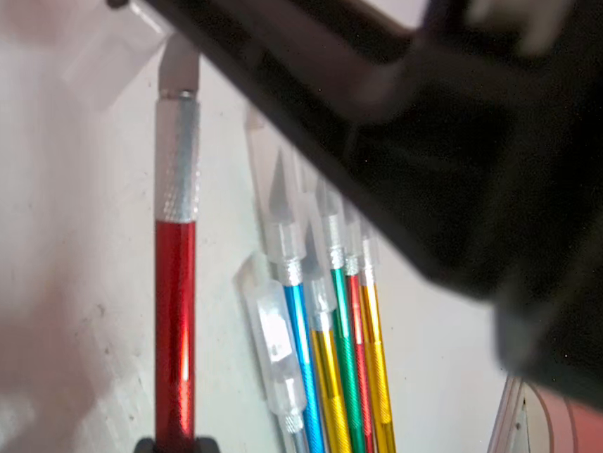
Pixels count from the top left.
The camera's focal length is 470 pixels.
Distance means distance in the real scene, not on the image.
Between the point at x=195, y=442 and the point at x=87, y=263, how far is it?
roughly 40 mm
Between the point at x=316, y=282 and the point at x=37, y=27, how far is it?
roughly 120 mm
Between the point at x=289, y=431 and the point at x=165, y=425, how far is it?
roughly 90 mm
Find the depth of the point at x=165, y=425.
The depth is 79 mm.
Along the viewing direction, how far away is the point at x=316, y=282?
The point at x=316, y=282 sits about 171 mm away.
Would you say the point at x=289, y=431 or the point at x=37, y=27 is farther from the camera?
That's the point at x=289, y=431.
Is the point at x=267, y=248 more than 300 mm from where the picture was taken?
No
